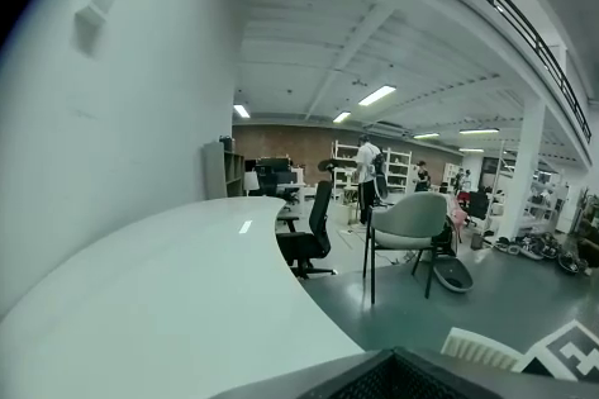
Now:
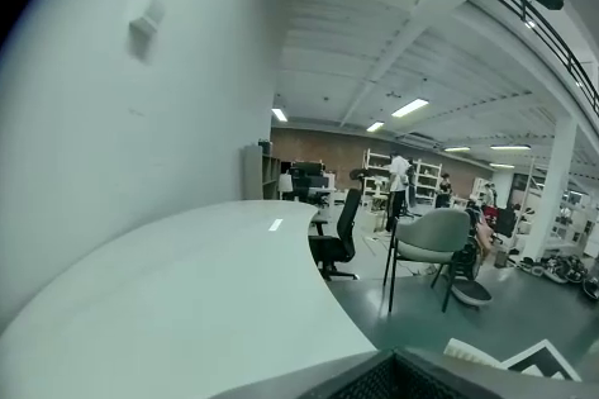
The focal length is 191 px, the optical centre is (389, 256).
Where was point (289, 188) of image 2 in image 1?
[255, 186]
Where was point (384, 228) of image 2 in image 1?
[358, 220]
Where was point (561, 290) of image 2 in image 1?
[538, 266]
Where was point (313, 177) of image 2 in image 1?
[280, 174]
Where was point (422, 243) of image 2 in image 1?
[400, 231]
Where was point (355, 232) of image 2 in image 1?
[328, 226]
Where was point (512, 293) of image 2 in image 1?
[491, 273]
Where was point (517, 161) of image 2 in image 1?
[486, 145]
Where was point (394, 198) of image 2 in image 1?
[364, 189]
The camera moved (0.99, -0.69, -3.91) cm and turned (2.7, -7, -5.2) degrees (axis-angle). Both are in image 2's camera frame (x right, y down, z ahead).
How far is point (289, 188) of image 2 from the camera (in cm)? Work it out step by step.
Match in image 1: (255, 186)
Lens distortion: too large to triangulate
Estimated depth ~ 185.5 cm
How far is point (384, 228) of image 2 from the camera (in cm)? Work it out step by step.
Match in image 1: (358, 220)
Lens distortion: small
Corrected for the turn = (358, 220) rotated by (-2.7, 7, 5.2) degrees = (385, 228)
Disparity in x = 385 - 384 = 1 px, too small to triangulate
Estimated depth ~ 406.9 cm
